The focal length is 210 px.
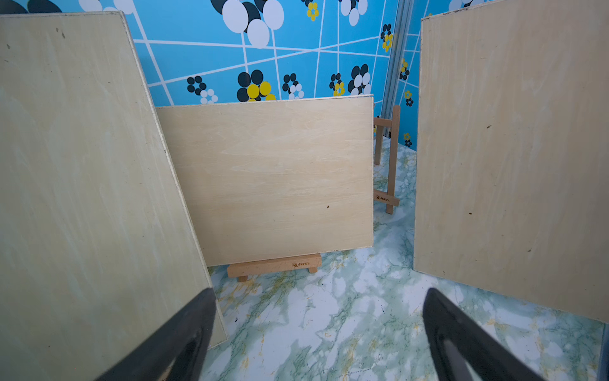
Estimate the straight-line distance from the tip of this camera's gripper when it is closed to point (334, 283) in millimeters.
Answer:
408

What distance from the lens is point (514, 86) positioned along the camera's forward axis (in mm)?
267

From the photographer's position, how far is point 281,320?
41.4 centimetres

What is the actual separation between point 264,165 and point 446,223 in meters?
0.36

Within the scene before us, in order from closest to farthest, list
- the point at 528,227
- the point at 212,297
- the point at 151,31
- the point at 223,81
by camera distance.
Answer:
the point at 212,297
the point at 528,227
the point at 151,31
the point at 223,81

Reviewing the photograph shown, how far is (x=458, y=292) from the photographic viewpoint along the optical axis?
1.455 feet

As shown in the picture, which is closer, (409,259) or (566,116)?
(566,116)

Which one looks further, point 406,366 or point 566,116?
point 406,366

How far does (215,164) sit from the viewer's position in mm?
414

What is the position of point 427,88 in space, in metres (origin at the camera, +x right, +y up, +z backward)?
(0.165, 0.124, -0.312)

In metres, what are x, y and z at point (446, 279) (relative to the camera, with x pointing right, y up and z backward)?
(0.286, -0.206, -0.464)

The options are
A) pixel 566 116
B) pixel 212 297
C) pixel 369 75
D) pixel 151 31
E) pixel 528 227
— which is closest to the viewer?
pixel 212 297

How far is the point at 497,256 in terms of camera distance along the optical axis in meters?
0.38

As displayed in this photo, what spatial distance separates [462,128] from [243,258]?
1.519ft

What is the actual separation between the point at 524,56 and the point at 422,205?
0.24 m

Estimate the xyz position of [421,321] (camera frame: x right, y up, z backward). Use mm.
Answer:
(203, -255, -406)

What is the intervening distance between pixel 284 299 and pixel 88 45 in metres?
0.48

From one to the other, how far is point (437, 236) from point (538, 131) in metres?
0.22

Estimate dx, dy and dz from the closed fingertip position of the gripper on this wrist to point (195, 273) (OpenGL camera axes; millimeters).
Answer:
(-185, -87, -234)

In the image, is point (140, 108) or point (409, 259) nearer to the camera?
point (140, 108)

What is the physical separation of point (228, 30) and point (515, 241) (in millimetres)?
663

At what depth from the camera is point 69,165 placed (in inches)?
10.55

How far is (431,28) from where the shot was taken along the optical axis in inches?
10.98

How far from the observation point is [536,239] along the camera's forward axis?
33.7 cm

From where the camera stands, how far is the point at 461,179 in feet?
1.14

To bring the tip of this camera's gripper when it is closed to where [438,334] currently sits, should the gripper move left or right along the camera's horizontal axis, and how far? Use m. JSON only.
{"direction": "right", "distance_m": 0.048}

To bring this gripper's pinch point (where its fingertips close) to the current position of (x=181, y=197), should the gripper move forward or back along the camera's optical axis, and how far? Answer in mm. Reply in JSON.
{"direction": "forward", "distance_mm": 218}
